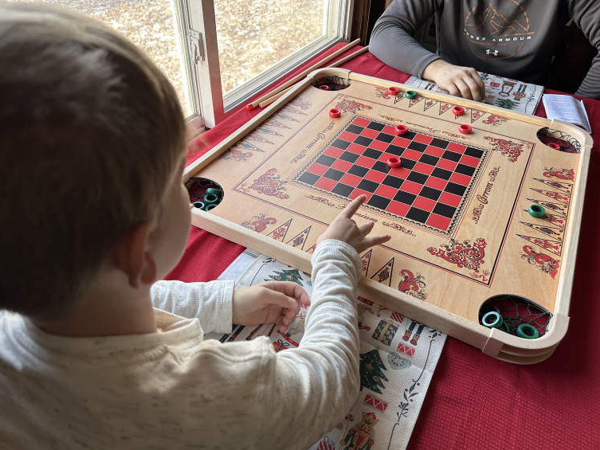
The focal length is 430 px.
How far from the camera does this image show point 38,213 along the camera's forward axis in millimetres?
332

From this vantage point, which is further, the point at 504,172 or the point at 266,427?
the point at 504,172

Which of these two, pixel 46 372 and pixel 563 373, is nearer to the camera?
pixel 46 372

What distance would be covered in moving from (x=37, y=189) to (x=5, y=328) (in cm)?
23

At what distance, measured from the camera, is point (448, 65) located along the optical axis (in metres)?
1.44

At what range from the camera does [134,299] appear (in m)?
0.47

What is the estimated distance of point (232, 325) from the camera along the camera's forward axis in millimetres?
745

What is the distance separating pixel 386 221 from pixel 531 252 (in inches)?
11.4

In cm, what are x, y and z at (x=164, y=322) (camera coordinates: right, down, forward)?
(-19, 14, 60)

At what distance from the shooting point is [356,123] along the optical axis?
48.1 inches

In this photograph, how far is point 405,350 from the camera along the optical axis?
72 centimetres

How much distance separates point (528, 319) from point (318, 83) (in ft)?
3.25

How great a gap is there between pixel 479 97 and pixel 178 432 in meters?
1.27

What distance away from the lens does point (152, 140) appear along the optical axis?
386 millimetres

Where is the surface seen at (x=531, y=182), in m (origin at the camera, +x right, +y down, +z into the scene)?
(0.55, -0.10, 1.02)

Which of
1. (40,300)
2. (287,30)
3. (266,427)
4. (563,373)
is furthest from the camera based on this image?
(287,30)

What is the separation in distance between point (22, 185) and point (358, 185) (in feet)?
2.58

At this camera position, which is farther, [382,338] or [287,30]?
[287,30]

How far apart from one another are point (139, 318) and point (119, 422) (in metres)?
0.11

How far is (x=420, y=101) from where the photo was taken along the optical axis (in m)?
1.31

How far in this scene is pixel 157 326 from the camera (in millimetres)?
592

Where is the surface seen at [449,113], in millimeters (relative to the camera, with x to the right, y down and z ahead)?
(437, -325, 1258)

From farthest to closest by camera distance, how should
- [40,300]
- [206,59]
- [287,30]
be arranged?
[287,30] > [206,59] > [40,300]
